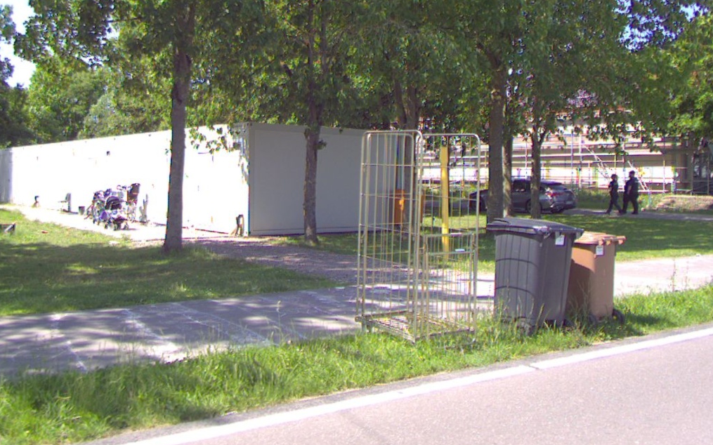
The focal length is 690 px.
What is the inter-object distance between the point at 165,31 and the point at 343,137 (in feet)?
32.4

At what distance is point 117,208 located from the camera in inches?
760

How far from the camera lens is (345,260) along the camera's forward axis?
1134 centimetres

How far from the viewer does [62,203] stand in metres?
28.4

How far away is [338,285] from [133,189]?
15737mm

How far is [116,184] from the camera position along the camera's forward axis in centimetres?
2382

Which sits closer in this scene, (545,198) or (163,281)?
(163,281)

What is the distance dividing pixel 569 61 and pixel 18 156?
2709cm

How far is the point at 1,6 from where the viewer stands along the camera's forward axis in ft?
187

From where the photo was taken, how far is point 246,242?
46.7ft

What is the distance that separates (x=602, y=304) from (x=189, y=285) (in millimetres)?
4477

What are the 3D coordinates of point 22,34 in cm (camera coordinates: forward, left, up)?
(1340, 700, 376)

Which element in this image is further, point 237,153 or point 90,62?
point 237,153

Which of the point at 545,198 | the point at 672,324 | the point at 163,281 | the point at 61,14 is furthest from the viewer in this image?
the point at 545,198

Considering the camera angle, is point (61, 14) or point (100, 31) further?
point (61, 14)

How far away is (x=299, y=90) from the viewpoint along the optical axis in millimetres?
15086

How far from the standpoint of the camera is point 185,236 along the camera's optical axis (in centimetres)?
1573

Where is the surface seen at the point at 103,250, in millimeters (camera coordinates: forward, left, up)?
(13550, 5147, -565)

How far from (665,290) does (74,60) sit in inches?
496

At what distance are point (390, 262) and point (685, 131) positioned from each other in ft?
100

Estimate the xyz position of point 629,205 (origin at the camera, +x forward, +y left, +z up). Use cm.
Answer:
(3051, -1095, 75)

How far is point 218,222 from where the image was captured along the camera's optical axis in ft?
62.2

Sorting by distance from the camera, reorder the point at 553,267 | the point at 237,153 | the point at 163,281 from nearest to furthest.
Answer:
the point at 553,267 → the point at 163,281 → the point at 237,153
